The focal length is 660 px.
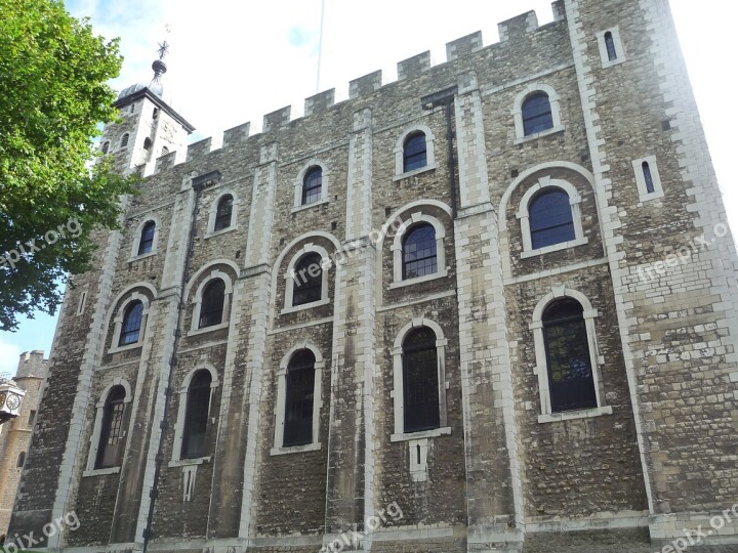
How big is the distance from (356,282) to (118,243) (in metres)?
12.6

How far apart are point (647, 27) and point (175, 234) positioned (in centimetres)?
1721

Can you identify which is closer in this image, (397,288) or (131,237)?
(397,288)

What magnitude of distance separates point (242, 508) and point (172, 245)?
35.8 ft

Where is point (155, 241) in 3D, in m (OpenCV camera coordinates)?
(-8.28, -1.37, 25.76)

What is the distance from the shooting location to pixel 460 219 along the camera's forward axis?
59.3ft

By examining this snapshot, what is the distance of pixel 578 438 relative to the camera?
14.7 metres

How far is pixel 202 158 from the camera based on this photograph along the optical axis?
26.6 metres

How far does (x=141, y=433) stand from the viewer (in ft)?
69.4

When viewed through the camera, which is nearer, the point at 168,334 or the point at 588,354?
the point at 588,354

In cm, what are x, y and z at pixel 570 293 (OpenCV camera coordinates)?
(488, 41, 1605)

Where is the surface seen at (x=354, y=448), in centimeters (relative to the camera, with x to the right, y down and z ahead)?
(-38, 438, 1689)

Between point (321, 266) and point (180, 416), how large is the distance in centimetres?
661

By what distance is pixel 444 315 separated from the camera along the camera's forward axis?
1765 centimetres

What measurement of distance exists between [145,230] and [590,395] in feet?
61.9

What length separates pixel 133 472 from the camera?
20647 millimetres

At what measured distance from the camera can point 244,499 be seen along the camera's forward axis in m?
18.1

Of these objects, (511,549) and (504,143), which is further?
(504,143)

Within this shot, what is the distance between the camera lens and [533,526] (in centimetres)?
1428

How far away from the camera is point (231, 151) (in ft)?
84.5

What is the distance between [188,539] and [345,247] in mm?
9592

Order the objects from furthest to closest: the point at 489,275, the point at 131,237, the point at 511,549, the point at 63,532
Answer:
the point at 131,237
the point at 63,532
the point at 489,275
the point at 511,549

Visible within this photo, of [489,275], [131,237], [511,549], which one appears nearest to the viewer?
[511,549]
